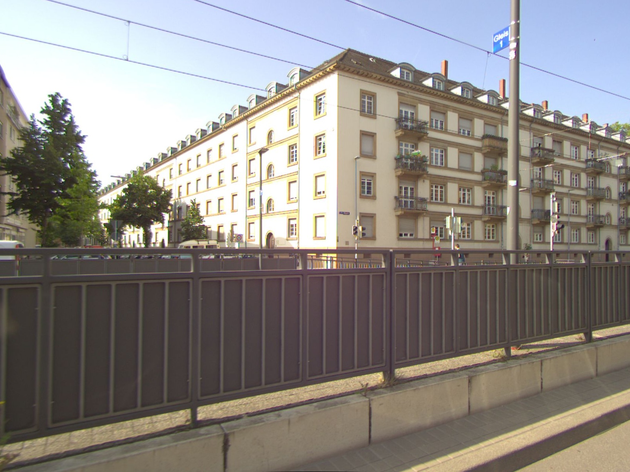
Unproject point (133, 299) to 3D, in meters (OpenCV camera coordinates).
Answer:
(-4.68, 1.58, 9.99)

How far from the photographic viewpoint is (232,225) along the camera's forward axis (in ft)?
142

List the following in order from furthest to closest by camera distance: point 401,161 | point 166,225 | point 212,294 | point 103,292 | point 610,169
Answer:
point 166,225 → point 610,169 → point 401,161 → point 212,294 → point 103,292

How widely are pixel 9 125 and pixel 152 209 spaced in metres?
17.7

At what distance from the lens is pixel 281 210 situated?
35.2 metres

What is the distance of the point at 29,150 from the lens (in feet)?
104

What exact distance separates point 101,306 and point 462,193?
3399 cm

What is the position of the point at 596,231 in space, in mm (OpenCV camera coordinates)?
(35197, -495, 48373)

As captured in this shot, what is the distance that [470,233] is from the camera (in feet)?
122

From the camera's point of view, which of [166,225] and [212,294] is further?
[166,225]

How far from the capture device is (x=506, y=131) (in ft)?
12.9

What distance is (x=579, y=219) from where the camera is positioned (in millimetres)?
46409

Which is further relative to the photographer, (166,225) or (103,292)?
(166,225)

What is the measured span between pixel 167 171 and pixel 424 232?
4360 centimetres

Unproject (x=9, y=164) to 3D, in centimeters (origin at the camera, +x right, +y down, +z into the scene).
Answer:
(-2441, -553, 3108)

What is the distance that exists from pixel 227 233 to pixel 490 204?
27.6 m

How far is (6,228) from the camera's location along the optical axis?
4604cm

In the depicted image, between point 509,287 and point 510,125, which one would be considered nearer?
point 509,287

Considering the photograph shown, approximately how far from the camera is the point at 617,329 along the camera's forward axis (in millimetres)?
4598

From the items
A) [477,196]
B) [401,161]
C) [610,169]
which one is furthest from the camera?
[610,169]

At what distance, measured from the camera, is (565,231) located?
44665 mm

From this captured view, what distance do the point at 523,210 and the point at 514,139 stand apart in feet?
139

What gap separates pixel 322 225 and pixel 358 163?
556cm
